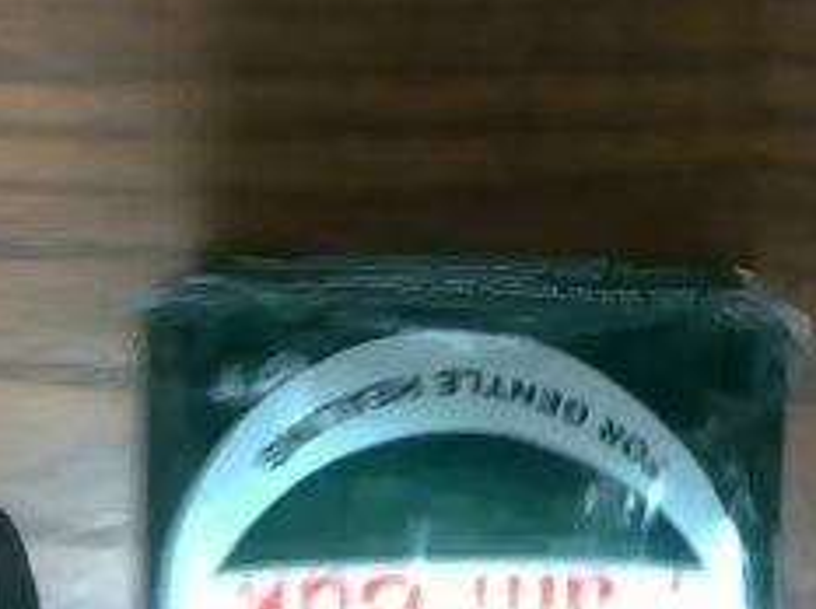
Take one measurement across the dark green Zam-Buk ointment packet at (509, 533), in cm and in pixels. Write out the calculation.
True span ≈ 5.4 cm
Opposite edges: (148, 533), (775, 533)
Span in the image = 775 - 148 = 627 px
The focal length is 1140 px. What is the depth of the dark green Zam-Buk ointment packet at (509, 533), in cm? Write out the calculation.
Distance = focal length × true span / span in the image = 1140 × 5.4 / 627 = 9.8 cm
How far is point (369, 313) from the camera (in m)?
0.10
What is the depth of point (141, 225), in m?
0.13
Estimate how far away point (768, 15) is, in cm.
12.9
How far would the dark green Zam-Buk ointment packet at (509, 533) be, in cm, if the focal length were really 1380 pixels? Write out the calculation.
Distance = focal length × true span / span in the image = 1380 × 5.4 / 627 = 11.9 cm
